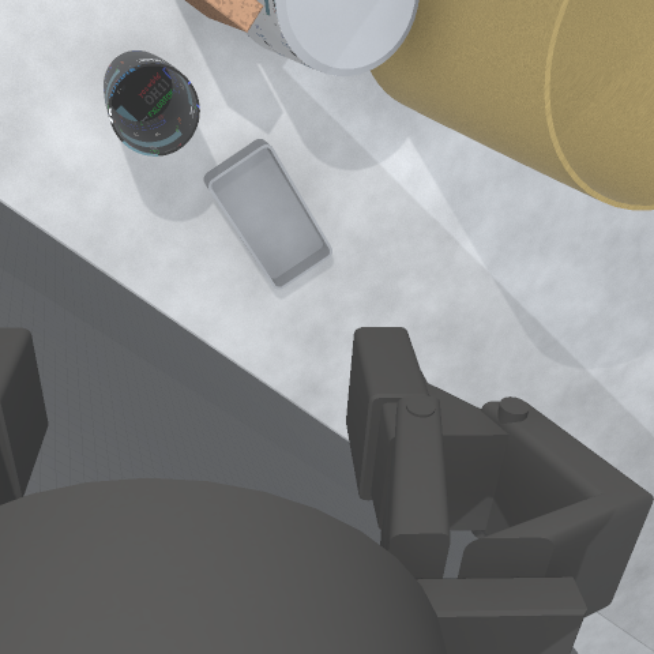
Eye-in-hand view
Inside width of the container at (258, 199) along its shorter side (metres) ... 0.045 metres
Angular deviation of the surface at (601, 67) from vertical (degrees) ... 2°
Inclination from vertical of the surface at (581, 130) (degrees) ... 1°
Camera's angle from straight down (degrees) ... 33°
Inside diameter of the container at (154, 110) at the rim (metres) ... 0.044 metres
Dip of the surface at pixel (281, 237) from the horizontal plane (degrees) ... 0°
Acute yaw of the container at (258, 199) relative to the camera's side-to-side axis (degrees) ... 61°
